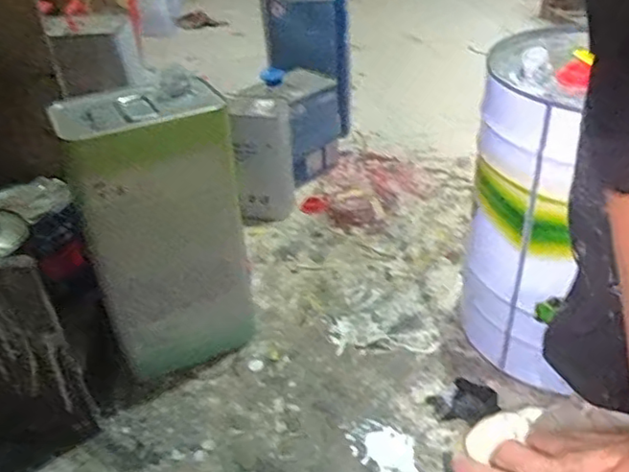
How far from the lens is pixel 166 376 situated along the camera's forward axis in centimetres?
72.3

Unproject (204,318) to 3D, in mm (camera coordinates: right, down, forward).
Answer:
(-127, 95, 706)

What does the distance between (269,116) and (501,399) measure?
512 millimetres

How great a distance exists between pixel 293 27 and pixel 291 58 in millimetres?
53

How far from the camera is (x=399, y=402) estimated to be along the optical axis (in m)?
0.692

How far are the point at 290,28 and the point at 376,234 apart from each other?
1.329ft

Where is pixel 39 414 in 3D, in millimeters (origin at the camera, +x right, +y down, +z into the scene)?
(-288, 187, 637)

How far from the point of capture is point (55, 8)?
35.49 inches

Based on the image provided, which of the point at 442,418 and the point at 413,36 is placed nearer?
the point at 442,418

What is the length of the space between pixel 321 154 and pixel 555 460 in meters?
0.760

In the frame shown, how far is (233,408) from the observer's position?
69.2cm

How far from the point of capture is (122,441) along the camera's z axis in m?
0.654

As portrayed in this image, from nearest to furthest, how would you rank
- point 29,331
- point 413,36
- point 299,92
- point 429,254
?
point 29,331 < point 429,254 < point 299,92 < point 413,36

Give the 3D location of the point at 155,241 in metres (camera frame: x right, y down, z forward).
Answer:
(-0.166, 0.006, 0.635)

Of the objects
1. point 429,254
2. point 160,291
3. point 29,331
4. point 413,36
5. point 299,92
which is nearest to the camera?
point 29,331

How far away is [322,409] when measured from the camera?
68.8 centimetres

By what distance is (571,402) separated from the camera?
570 millimetres

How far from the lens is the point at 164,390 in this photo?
0.712 metres

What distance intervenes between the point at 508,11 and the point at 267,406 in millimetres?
1588

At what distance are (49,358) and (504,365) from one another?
49.7 cm

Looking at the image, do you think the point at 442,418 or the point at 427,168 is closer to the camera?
the point at 442,418

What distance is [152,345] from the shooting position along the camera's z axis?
68.9 cm

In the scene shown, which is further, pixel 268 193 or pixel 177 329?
pixel 268 193
